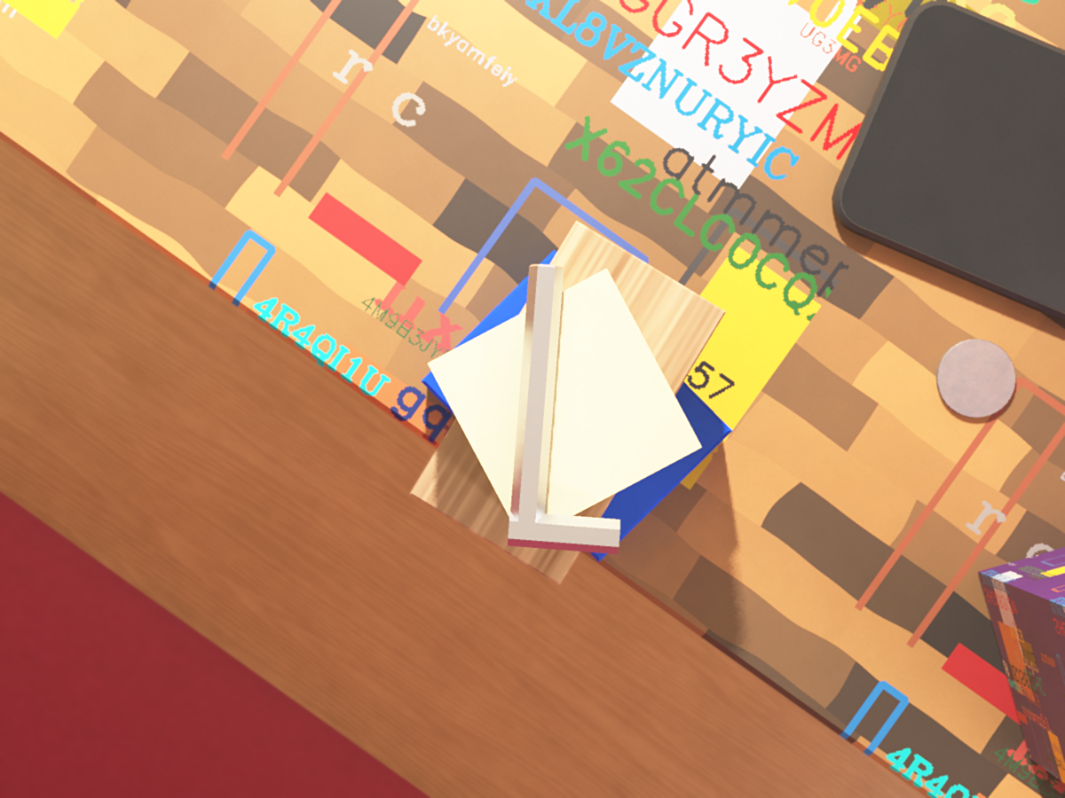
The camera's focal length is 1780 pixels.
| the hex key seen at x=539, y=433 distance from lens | 42 cm. |
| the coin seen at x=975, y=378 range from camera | 56 cm. |
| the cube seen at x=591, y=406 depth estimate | 43 cm. |
